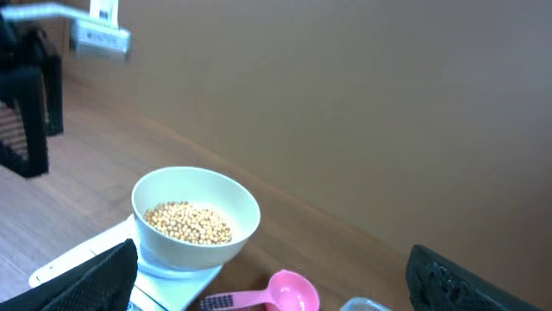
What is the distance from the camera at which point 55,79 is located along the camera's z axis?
26.5 centimetres

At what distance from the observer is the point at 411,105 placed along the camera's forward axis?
54.0cm

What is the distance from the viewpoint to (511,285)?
0.549 m

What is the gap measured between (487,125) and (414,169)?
0.479 feet

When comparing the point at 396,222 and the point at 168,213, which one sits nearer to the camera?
the point at 168,213

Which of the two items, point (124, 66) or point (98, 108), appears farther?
point (124, 66)

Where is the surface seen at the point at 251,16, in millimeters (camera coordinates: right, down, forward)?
(-48, -308, 621)

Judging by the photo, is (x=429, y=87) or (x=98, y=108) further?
(x=98, y=108)

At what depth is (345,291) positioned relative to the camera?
45.8 centimetres

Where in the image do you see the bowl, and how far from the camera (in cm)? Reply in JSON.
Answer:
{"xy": [194, 215], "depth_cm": 40.3}

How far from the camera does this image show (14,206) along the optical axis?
384 mm

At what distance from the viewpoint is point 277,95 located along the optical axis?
25.30 inches

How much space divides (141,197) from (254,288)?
8.03 inches

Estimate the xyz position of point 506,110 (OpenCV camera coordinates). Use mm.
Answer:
(408, -78, 483)

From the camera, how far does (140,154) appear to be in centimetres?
61.7

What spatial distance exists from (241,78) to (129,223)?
41.6 cm

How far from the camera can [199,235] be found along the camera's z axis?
375 mm

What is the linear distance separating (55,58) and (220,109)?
458 mm
